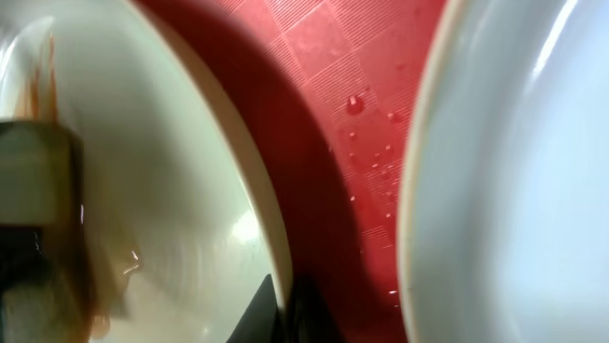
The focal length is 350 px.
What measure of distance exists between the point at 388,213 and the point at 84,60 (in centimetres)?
10.5

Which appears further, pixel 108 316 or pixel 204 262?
pixel 108 316

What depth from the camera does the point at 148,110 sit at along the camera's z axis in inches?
4.02

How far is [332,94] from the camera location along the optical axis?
8.1 cm

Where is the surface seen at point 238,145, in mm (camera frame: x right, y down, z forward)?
(-17, -7, 88)

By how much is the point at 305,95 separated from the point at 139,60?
5.2cm

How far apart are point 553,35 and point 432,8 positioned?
0.068ft

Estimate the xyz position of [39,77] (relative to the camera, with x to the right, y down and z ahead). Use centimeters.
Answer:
(-9.8, -3.5, 12.2)

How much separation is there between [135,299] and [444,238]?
115 millimetres

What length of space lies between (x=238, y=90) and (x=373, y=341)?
75mm

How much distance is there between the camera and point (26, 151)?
0.112 metres

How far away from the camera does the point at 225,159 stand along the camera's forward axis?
0.093 metres

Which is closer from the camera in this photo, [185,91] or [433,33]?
[433,33]

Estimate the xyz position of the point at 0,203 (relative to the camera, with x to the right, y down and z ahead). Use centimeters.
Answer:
(-10.4, 1.1, 11.4)

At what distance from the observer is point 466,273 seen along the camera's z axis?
73mm

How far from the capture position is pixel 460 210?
2.79 inches

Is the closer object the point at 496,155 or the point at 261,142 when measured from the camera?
the point at 496,155

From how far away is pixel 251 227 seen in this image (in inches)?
3.76

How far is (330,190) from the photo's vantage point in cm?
8.7

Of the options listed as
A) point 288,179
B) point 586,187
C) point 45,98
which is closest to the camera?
point 586,187

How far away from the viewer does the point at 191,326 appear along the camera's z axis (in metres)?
0.120

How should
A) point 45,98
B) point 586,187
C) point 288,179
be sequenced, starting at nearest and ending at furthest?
point 586,187
point 288,179
point 45,98

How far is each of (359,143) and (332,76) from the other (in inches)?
0.66
